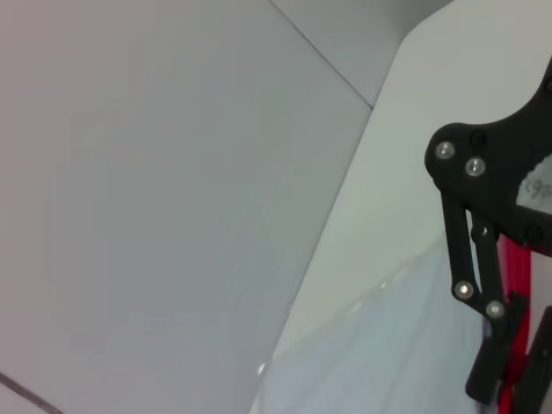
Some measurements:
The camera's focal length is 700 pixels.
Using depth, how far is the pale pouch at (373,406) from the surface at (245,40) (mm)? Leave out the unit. 346
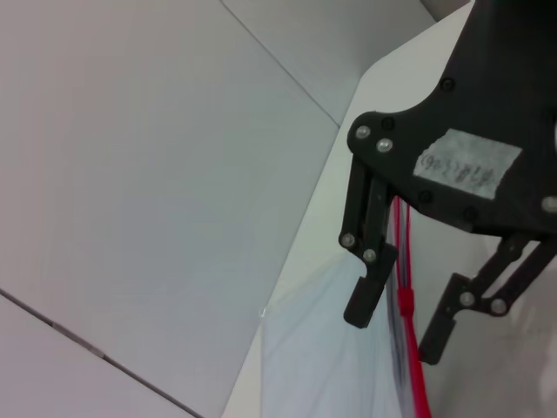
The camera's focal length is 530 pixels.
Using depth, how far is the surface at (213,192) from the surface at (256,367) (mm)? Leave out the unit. 179
